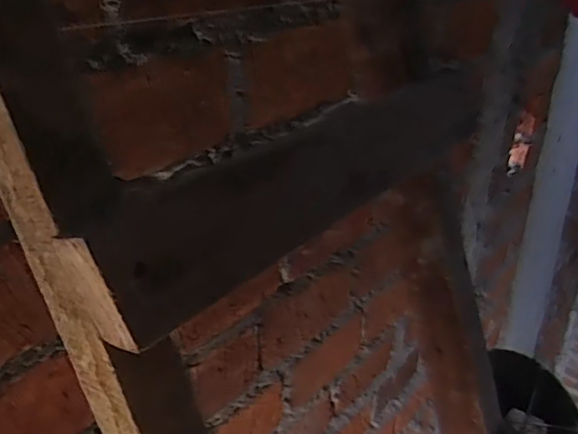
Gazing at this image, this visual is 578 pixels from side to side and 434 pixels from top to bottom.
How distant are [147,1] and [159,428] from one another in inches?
13.36

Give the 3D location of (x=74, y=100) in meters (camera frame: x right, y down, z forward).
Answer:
(-0.115, -0.062, 0.292)

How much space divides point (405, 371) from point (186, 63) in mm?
934

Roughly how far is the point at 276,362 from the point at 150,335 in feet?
1.765

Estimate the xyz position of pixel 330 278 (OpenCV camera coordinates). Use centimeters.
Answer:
(6.5, 9.5, 84.5)

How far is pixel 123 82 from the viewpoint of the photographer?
472 mm

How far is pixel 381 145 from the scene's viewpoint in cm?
43.0

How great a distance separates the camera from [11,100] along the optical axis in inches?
10.84

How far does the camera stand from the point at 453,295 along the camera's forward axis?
1.949 ft

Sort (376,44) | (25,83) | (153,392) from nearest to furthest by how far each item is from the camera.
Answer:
(25,83) < (153,392) < (376,44)

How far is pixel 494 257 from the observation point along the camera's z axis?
1.477m

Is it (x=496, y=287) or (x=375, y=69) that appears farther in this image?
(x=496, y=287)

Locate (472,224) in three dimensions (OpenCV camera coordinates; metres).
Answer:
(0.447, 0.018, 1.320)

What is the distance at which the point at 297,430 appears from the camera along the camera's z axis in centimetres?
90.6

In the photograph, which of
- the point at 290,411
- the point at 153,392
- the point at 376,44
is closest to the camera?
the point at 153,392

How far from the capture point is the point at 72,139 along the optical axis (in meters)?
0.295

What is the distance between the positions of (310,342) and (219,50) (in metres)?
0.488

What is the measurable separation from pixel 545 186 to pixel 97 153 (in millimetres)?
1666

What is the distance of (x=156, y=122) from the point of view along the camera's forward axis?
51.4 centimetres

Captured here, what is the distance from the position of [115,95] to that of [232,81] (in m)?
0.139

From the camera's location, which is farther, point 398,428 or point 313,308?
point 398,428

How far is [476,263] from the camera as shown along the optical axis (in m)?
1.401

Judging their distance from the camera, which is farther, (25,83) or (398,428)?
(398,428)
